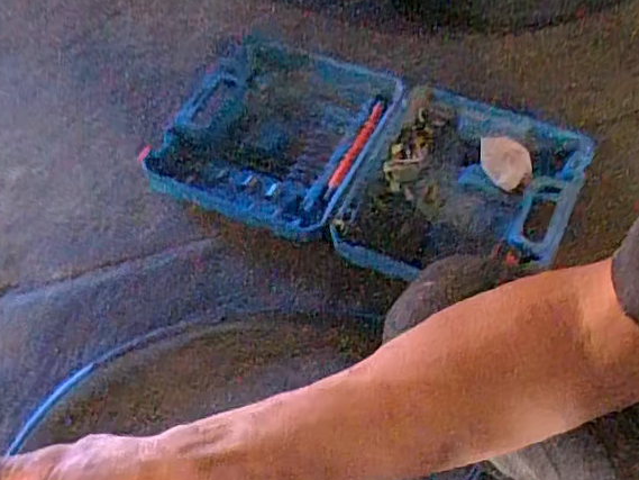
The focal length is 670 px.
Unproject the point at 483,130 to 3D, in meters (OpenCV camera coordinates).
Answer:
(0.212, -0.136, 0.894)

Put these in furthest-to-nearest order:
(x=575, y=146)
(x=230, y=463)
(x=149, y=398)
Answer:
(x=575, y=146) > (x=149, y=398) > (x=230, y=463)

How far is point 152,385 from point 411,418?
0.45 meters

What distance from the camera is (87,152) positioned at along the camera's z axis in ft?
2.96

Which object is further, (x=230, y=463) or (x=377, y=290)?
(x=377, y=290)

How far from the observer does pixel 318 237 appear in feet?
2.49

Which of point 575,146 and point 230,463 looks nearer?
point 230,463

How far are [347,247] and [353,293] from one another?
51 millimetres

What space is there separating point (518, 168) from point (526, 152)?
0.02 metres

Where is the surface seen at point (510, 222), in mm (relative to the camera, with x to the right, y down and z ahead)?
(222, -18, 789)

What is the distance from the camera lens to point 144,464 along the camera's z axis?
32.8 cm

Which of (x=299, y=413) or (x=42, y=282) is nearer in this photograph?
(x=299, y=413)

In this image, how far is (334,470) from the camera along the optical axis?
333mm

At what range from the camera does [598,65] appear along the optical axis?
1.06 m

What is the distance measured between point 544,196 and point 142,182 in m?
0.49

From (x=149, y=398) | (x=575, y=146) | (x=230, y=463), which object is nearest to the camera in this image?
(x=230, y=463)

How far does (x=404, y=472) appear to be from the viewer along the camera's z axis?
1.105 ft

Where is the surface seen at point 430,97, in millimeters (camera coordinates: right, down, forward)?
(146, -181, 914)

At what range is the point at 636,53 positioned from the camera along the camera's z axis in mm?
1085

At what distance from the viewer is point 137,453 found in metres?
0.34

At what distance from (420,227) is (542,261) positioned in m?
0.14

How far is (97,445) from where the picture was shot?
0.34 m
